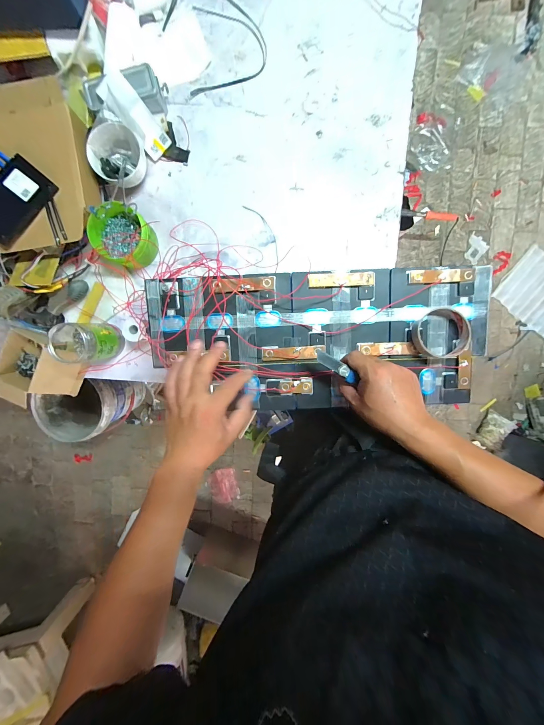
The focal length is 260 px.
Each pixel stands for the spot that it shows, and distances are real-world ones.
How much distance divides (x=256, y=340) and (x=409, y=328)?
253 mm

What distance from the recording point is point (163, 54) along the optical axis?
577mm

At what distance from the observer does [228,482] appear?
144.6 centimetres

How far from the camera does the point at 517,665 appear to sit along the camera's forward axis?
15.9cm

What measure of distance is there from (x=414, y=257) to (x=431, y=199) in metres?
0.276

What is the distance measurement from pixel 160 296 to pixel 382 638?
18.63 inches

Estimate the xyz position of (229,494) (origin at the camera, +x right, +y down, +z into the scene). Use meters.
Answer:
(-0.230, 0.718, 1.442)

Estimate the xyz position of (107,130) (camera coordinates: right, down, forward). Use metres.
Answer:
(-0.344, -0.485, 0.551)

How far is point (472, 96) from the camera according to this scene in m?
1.248

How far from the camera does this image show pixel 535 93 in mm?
1247

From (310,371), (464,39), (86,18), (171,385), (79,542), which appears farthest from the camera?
(79,542)

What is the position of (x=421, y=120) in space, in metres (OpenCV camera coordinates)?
(0.703, -1.135, 1.238)

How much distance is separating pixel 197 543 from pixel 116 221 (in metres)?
1.553

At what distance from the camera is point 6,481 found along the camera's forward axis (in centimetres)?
157.7

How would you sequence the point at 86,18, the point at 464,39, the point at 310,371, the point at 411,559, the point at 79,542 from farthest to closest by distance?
the point at 79,542, the point at 464,39, the point at 86,18, the point at 310,371, the point at 411,559

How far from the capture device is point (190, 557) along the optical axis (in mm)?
1369

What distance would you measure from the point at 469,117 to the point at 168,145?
4.885 feet

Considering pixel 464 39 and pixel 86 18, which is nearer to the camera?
pixel 86 18

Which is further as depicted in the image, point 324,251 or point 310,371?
point 324,251

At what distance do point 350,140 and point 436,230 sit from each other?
945 mm

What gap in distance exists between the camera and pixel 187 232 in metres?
0.626

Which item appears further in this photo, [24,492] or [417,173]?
[24,492]

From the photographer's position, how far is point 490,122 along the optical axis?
1.250 metres
